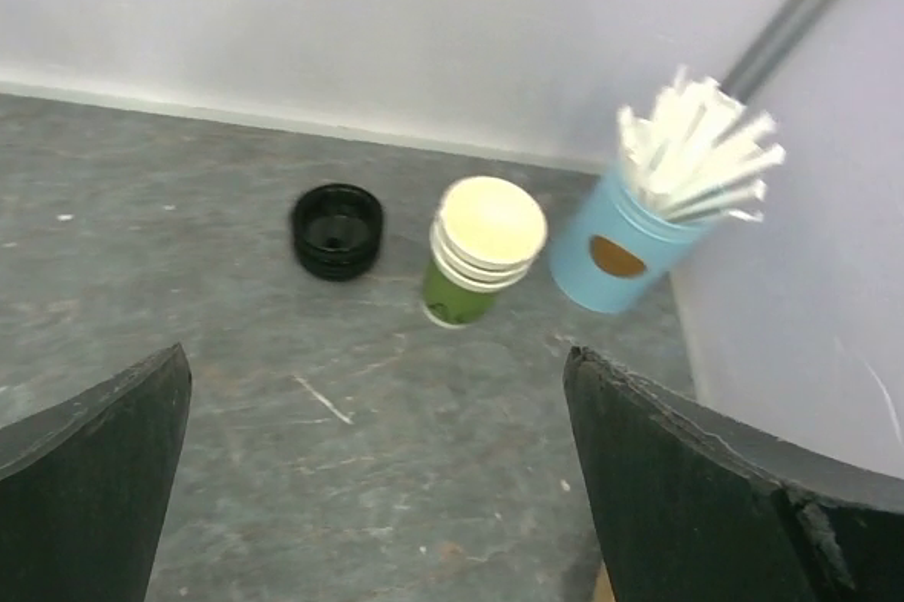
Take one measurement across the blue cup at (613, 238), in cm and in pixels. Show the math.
Physical size ≈ 9.9 cm
Opposite edges: (577, 211), (661, 276)
Apparent size = √((661 - 577)² + (276 - 211)²) = 106 px
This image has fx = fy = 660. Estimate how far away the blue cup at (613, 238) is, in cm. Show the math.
Depth = focal length · physical size / apparent size = 660 · 9.9 / 106 = 61.6 cm
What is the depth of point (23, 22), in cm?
66.3
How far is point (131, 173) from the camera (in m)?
0.682
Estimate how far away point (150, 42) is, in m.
0.682
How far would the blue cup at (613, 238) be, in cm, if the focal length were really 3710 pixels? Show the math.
Depth = focal length · physical size / apparent size = 3710 · 9.9 / 106 = 346.5 cm
